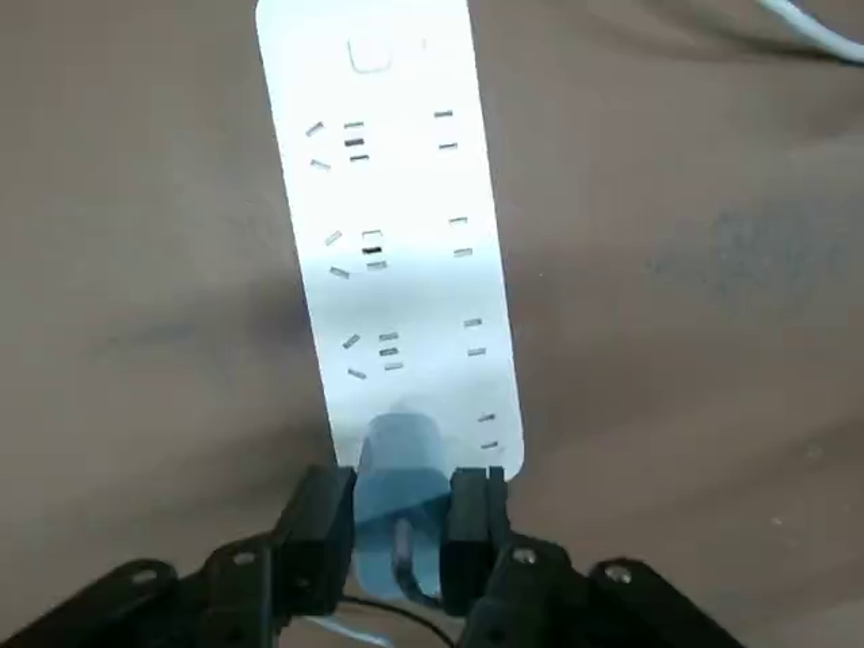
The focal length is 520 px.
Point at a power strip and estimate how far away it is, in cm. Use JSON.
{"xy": [393, 228], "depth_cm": 20.9}
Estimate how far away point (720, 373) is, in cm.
26.0
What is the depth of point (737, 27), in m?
0.235
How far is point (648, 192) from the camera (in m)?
0.241
